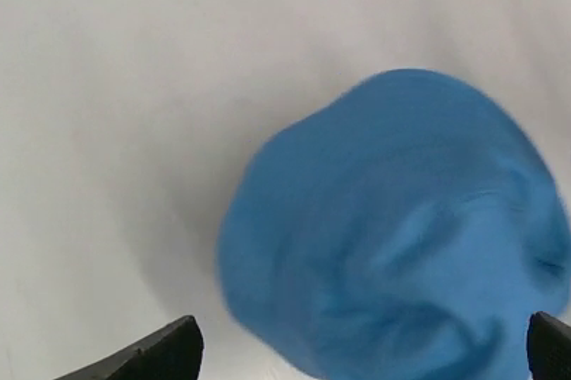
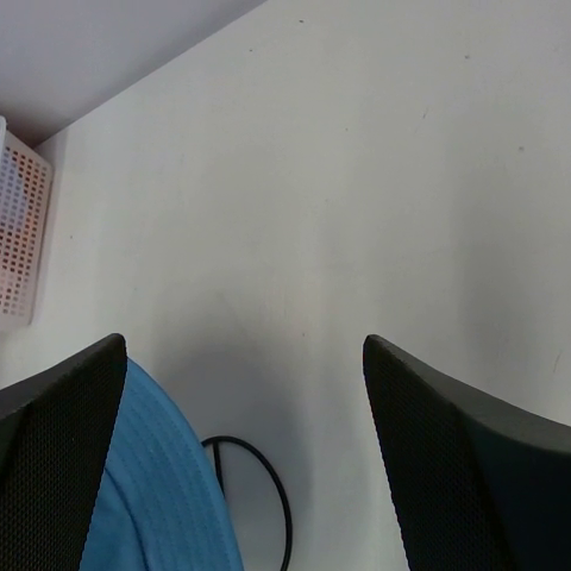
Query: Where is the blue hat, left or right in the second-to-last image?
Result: right
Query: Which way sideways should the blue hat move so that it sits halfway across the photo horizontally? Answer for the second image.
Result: right
